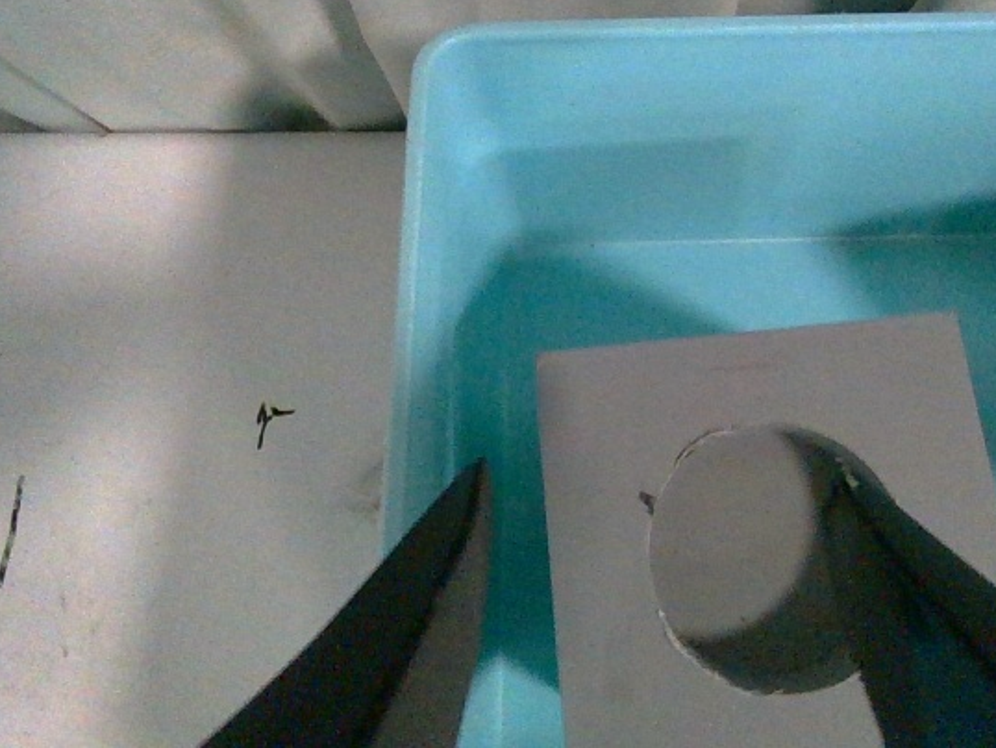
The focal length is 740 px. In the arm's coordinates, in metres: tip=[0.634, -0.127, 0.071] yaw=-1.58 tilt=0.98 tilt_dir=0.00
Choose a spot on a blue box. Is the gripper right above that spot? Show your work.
Blue box: at (652, 178)
Where the gripper would land: (612, 539)
Offset right in the picture: about 0.015 m
Offset up in the picture: about 0.110 m
Picture right, in the arm's axes = (cos(yaw), sin(yaw)) = (cos(-1.58), sin(-1.58)) = (-0.009, -1.000)
Picture up, in the arm's axes = (-sin(yaw), cos(yaw)) = (1.000, -0.009)
Move = offset right * picture right + offset up * picture up = 0.015 * (-0.009, -1.000) + 0.110 * (1.000, -0.009) = (0.110, -0.016) m
New position = tip + move = (0.634, -0.127) + (0.110, -0.016) = (0.744, -0.143) m
Length of the move = sqrt(0.110^2 + (-0.016)^2) = 0.111 m
Lined up (within 0.02 m)? 0.111 >= 0.02, so no
